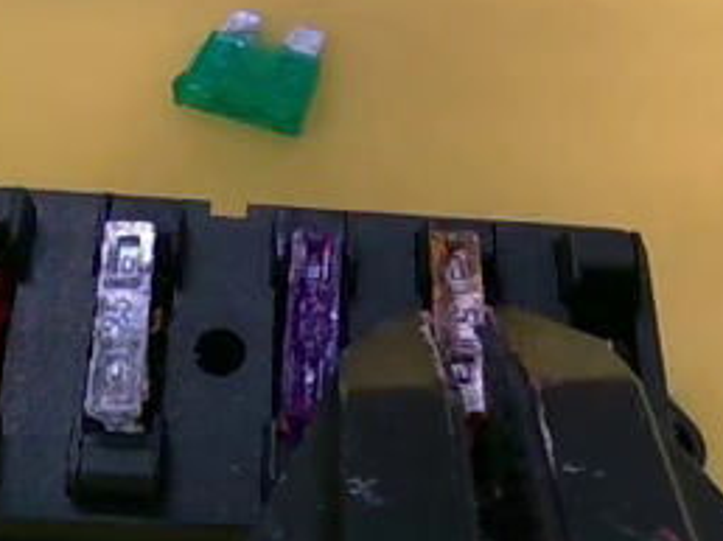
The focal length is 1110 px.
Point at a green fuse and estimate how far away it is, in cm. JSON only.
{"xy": [245, 79], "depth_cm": 15.0}
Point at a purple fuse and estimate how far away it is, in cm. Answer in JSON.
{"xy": [315, 256], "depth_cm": 11.6}
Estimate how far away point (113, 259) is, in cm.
11.1
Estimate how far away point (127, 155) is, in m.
0.148
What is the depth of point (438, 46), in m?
0.161
